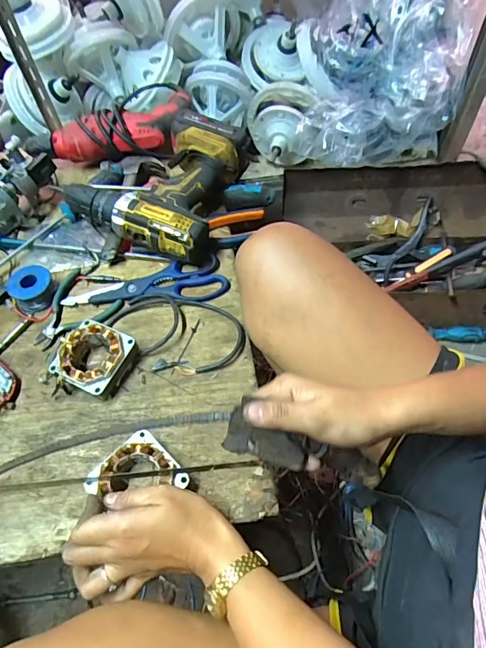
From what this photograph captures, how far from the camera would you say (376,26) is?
0.778m

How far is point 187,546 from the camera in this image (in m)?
0.351

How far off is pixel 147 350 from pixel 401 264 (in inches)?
23.30

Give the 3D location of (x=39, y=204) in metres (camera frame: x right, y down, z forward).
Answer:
(-0.310, -0.182, 0.646)

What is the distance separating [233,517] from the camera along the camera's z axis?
400mm

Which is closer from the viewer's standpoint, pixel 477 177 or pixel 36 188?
pixel 36 188

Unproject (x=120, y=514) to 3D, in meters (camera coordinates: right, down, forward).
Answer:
(-0.102, 0.159, 0.353)

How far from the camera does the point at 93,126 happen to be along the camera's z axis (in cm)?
63.8

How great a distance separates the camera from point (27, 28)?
74.9cm

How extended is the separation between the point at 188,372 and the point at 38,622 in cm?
49.3

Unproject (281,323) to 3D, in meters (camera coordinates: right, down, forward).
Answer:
(0.042, 0.000, 0.456)

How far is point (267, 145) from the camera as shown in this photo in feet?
2.863

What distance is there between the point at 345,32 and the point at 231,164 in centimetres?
40.6

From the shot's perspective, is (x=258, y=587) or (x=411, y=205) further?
(x=411, y=205)

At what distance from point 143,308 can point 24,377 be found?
6.24 inches

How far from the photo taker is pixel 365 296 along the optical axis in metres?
0.445

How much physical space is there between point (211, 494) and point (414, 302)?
54.4 cm

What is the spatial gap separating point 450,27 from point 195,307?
72.9 centimetres

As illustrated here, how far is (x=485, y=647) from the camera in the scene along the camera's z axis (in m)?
0.193

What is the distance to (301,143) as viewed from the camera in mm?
829

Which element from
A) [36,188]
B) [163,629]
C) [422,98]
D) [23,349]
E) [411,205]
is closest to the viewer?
[163,629]

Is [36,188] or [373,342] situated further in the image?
[36,188]

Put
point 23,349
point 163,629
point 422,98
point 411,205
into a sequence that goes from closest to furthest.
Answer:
point 163,629
point 23,349
point 422,98
point 411,205
